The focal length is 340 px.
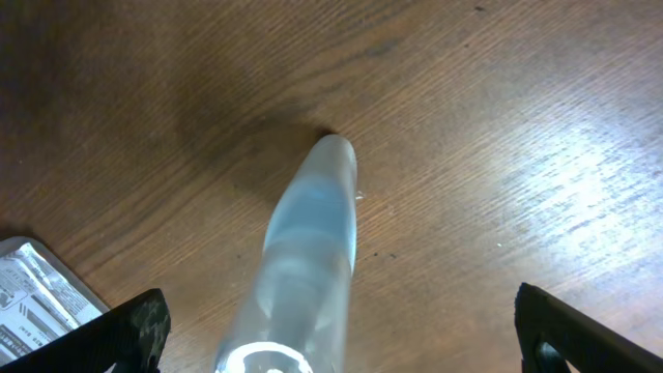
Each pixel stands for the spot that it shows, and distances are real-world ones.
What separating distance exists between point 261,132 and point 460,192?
124 millimetres

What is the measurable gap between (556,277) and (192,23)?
26.9 centimetres

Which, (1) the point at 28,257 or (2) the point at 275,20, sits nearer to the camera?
(2) the point at 275,20

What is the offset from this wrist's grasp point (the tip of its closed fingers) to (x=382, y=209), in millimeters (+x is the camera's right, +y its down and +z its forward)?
(34, -20, 114)

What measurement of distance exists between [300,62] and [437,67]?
75 mm

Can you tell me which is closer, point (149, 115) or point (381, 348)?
point (149, 115)

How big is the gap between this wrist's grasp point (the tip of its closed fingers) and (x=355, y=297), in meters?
0.143

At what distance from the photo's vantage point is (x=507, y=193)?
200 millimetres

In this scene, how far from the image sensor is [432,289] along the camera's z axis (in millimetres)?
224

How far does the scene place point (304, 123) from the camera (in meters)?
0.196

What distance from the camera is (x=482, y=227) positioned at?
0.208 m

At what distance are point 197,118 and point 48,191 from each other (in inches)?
4.69

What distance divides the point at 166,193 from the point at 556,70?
0.239 m

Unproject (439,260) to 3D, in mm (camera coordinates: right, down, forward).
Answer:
(72, 49, 217)

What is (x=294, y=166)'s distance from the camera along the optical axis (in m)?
0.204

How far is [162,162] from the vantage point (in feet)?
0.688

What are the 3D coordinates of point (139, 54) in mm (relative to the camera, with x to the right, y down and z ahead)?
(-108, -75, 191)

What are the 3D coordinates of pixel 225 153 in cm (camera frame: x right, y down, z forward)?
(-6.3, -1.9, 20.5)

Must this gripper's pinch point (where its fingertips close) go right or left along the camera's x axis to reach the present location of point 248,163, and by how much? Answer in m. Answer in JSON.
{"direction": "left", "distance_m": 0.049}

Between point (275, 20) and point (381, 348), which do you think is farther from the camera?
point (381, 348)

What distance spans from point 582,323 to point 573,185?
0.158 meters

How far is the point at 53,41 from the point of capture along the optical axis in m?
0.192

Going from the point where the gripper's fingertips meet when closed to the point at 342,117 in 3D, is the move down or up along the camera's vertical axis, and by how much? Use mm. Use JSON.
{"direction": "up", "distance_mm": 74}

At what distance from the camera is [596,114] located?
18.3 cm

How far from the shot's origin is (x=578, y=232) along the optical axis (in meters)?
0.205
